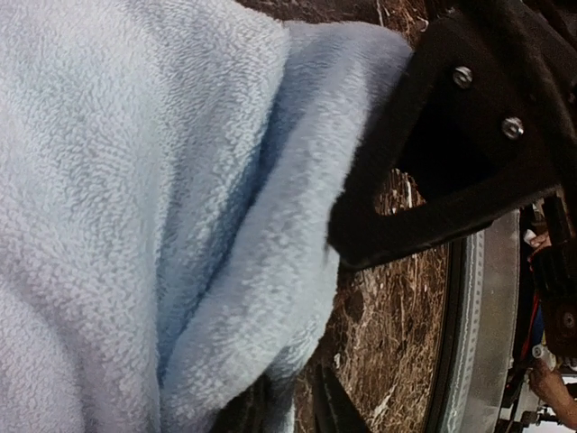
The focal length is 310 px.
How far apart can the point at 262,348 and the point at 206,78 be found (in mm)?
74

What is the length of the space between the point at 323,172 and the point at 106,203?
5.3 cm

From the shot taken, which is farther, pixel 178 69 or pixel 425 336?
pixel 425 336

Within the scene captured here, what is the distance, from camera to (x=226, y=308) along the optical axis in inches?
2.81

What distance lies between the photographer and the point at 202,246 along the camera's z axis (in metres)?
0.08

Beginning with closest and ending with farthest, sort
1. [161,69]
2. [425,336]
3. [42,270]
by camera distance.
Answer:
[42,270], [161,69], [425,336]

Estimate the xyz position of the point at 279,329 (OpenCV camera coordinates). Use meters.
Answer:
(0.000, 0.028, 0.074)

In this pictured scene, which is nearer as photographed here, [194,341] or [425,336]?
[194,341]

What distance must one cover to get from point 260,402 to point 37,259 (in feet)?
0.23

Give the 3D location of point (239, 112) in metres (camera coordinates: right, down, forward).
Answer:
(-0.011, -0.029, 0.081)

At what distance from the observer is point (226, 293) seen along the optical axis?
0.07 meters

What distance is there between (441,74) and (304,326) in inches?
3.34

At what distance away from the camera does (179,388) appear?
66 millimetres

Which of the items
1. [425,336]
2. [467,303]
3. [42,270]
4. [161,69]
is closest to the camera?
[42,270]

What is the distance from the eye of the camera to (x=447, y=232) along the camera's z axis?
0.242 ft

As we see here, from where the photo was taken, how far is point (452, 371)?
24.4 centimetres

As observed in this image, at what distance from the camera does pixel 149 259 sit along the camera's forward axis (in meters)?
0.07

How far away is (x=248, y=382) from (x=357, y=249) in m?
0.04

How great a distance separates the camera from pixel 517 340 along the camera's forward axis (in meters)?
0.65

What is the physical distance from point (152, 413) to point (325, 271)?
0.06m

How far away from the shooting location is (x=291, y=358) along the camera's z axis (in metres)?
0.08

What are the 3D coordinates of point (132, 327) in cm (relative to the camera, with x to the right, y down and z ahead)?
(-3.4, 2.5, 6.2)

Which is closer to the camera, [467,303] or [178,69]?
[178,69]
